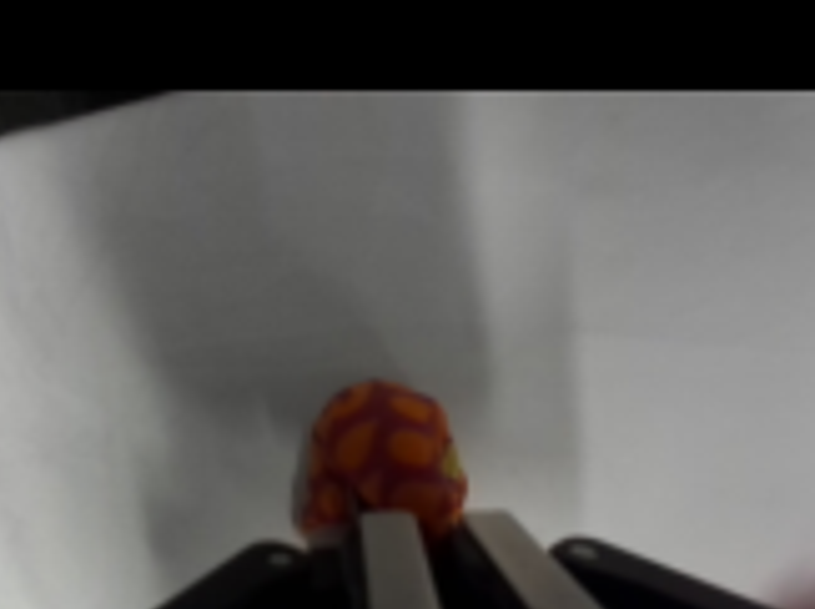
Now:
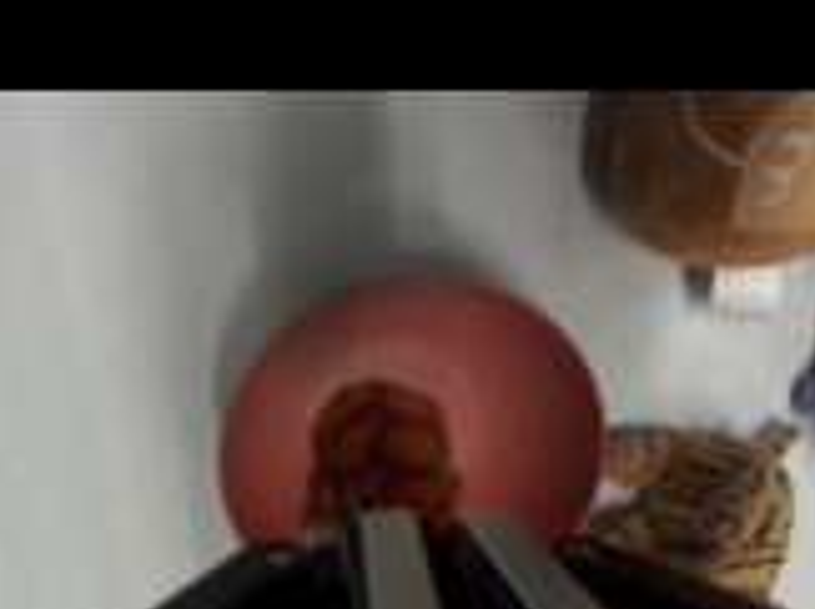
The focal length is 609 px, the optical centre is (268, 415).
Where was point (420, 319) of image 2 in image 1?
out of view
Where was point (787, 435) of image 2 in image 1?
out of view
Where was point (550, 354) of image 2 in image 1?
out of view
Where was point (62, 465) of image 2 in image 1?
out of view
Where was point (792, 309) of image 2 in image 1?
out of view
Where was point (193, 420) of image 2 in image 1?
out of view
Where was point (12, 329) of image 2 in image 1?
out of view
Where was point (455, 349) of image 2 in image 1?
out of view
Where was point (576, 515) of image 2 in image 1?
out of view
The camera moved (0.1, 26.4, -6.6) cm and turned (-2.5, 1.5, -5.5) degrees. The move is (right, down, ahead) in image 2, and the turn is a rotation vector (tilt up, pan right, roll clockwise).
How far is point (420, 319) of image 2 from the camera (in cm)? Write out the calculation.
Same point in image 1: out of view, so can't triangulate
Depth ~ 30.2 cm
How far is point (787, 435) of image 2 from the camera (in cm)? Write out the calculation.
Same point in image 1: out of view, so can't triangulate
Depth ~ 32.7 cm
